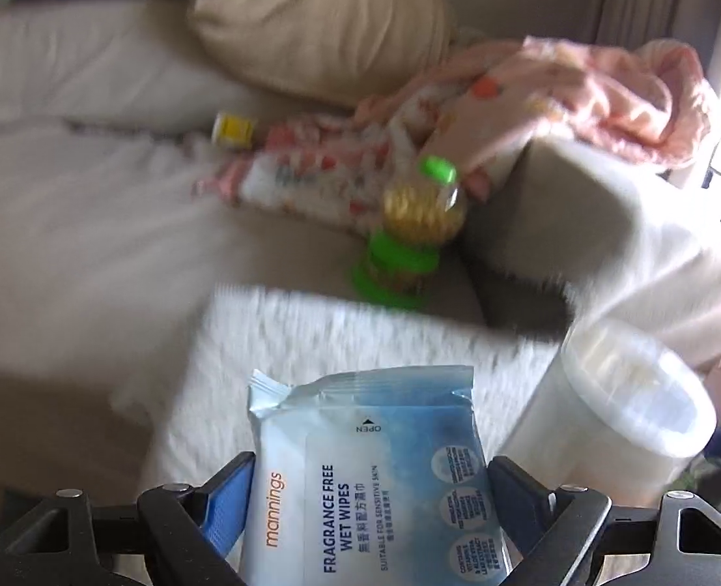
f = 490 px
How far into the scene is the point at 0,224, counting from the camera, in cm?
44 cm
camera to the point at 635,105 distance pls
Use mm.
483 mm
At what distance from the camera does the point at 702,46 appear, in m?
0.56 m
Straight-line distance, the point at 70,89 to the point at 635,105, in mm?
909 mm
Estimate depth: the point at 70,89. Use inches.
29 in
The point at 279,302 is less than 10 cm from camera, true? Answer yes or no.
no
